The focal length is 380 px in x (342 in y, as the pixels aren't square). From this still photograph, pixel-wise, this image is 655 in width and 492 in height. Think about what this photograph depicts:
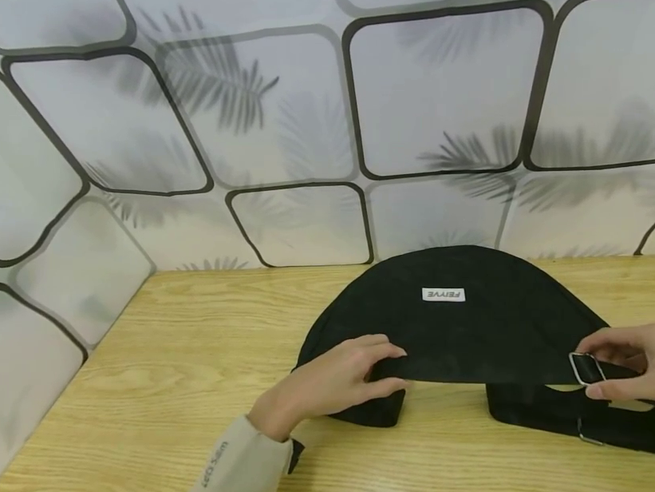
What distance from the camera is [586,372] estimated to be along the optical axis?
0.339 metres

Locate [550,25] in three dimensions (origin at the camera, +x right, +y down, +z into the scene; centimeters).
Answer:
(20.4, -22.3, 34.0)

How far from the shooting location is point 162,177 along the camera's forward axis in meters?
0.521

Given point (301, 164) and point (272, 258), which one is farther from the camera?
point (272, 258)

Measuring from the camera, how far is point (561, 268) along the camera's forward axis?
553mm

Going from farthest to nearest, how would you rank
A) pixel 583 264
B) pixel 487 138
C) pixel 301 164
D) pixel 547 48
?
pixel 583 264 > pixel 301 164 > pixel 487 138 > pixel 547 48

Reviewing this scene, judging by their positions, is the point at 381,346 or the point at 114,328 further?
the point at 114,328

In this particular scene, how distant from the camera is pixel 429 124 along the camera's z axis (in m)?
0.433

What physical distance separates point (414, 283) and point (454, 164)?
0.659 ft

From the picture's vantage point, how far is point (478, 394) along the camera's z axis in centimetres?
41.7

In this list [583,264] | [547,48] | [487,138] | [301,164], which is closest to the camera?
[547,48]

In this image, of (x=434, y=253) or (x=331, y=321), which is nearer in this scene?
(x=331, y=321)

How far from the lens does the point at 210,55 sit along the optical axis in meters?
0.399

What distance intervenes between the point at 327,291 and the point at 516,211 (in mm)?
302

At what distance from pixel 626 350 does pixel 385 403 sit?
24.8cm

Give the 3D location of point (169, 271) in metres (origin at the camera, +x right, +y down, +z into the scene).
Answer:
(-0.280, 0.051, 0.699)

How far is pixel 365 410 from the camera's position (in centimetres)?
42.1

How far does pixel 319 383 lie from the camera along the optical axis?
349 mm

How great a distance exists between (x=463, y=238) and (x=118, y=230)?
0.538 metres

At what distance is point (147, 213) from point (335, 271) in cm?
30.0

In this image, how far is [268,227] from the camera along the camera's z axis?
0.583 meters

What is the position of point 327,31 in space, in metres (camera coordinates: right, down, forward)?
(0.000, -0.228, 0.371)

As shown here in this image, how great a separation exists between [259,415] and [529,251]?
1.523 feet
